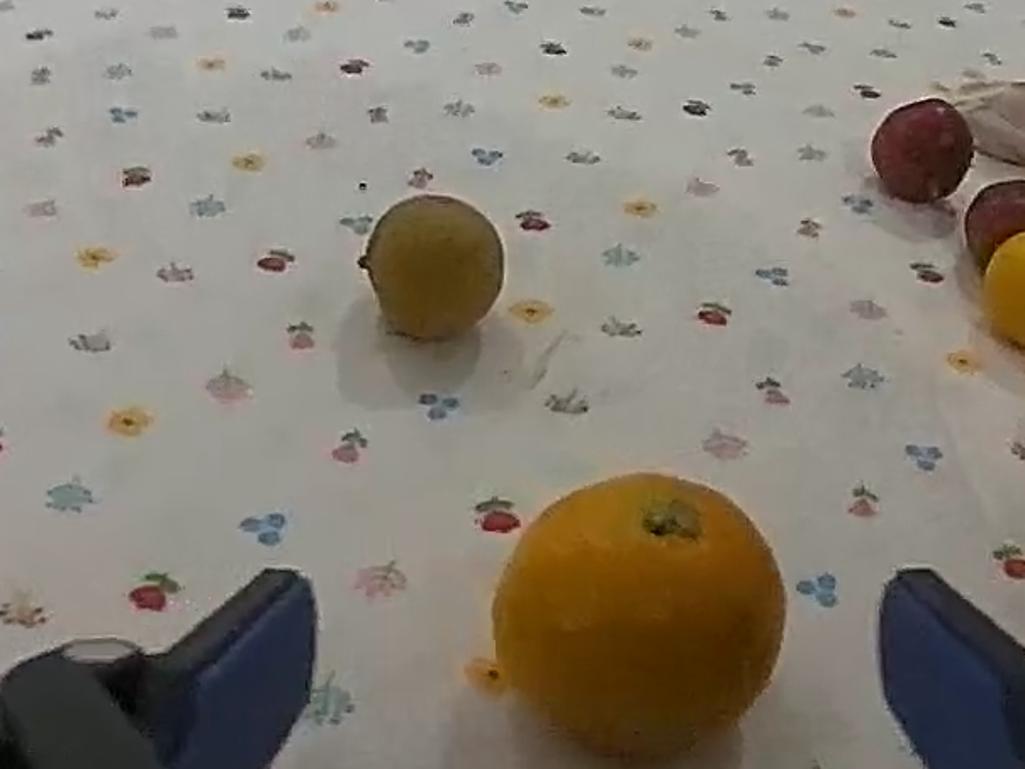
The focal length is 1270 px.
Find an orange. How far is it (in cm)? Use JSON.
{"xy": [640, 615], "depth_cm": 15.9}
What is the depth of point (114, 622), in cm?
17.9
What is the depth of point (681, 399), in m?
0.24
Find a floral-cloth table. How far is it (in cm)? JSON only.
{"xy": [212, 109], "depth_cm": 30.3}
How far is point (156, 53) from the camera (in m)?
0.32
